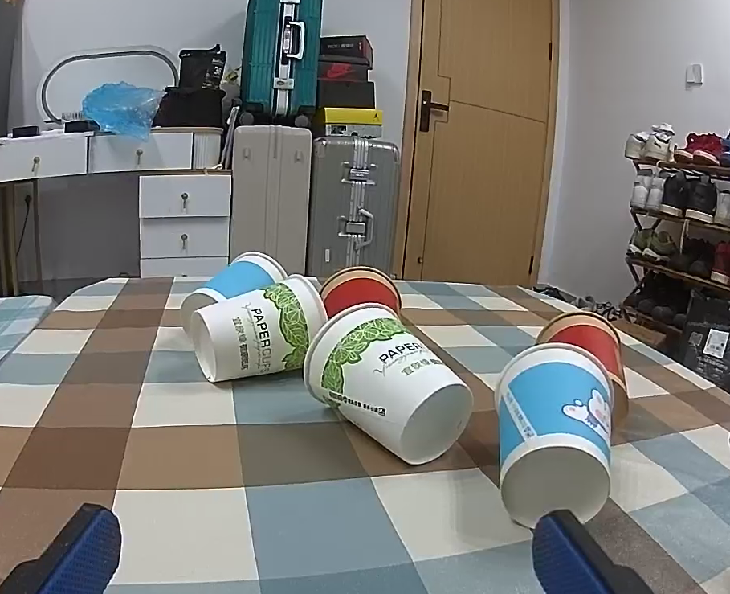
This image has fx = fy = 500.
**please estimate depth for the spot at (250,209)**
About 2.03 metres.

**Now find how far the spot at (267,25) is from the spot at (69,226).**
About 1.41 metres.

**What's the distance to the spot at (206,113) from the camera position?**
About 1.97 metres.

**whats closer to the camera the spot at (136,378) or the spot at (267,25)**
The spot at (136,378).

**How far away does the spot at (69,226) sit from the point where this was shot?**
About 2.24 metres.

